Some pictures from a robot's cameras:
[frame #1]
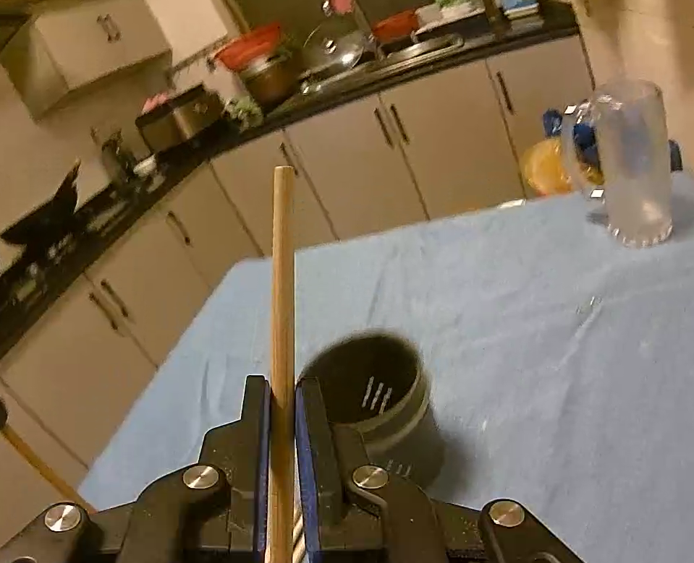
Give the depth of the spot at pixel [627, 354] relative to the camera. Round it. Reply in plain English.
30 cm, roughly.
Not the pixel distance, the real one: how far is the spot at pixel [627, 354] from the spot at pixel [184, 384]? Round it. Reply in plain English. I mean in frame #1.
Close to 46 cm.
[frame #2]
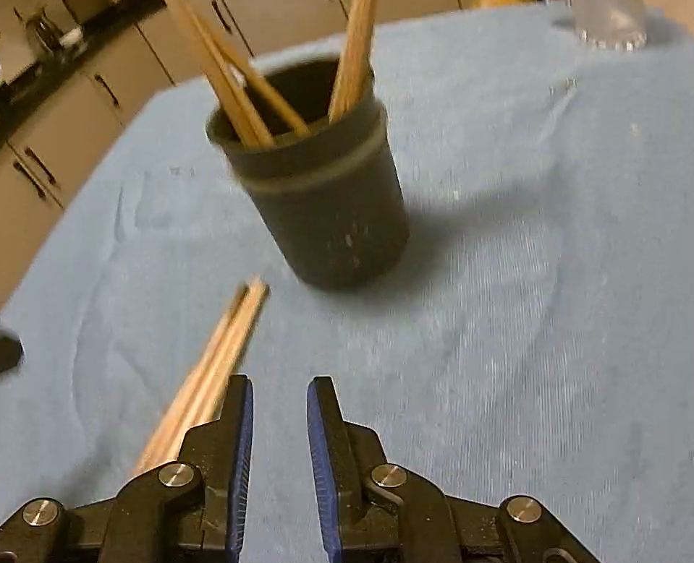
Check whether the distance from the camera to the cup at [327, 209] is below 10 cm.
no
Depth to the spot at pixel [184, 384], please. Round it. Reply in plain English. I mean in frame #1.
Approximately 49 cm.
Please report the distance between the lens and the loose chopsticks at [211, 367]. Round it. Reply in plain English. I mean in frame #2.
The depth is 23 cm.
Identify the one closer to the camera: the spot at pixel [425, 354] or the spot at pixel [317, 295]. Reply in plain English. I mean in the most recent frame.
Should be the spot at pixel [425, 354].
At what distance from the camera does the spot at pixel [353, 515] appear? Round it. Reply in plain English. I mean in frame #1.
Close to 7 cm.
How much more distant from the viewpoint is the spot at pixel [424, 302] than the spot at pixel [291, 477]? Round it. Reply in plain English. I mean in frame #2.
Looks like 4 cm.
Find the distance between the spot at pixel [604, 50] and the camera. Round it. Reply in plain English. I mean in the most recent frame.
Its depth is about 32 cm.
